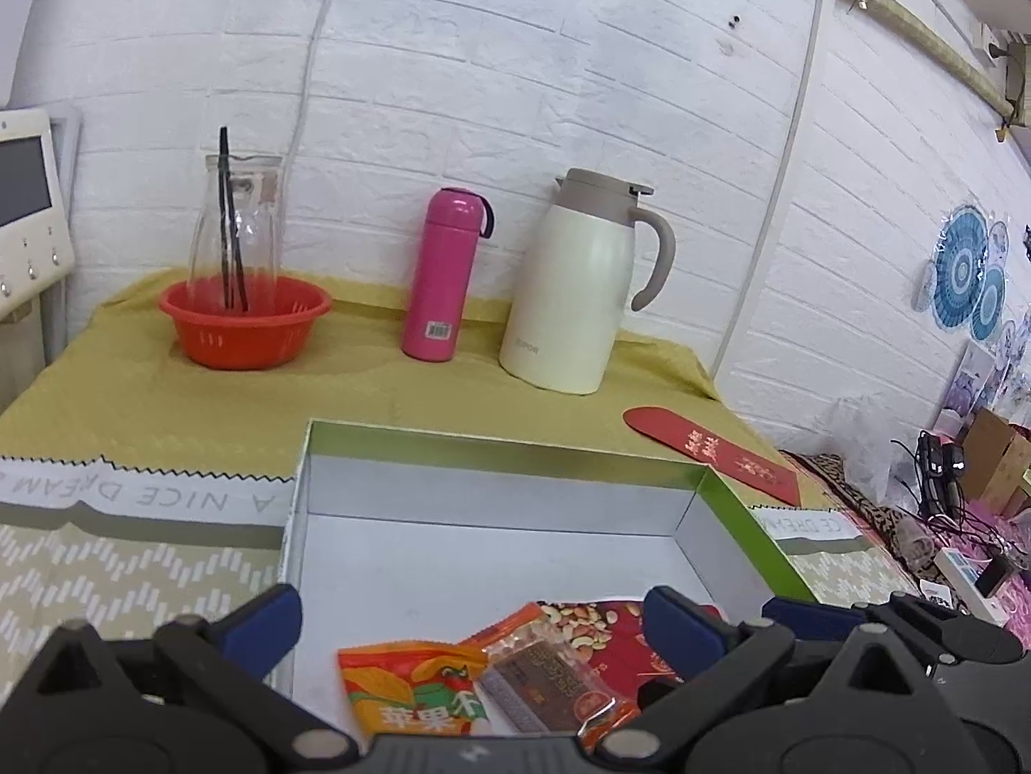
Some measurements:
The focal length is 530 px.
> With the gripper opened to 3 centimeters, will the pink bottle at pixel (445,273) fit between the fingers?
no
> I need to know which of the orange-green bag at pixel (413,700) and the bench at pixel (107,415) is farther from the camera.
the bench
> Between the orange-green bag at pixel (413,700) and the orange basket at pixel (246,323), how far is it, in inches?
13.9 inches
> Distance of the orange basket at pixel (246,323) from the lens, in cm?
42.2 centimeters
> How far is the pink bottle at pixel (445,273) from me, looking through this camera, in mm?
551 millimeters
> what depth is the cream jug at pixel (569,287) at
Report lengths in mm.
553 millimeters
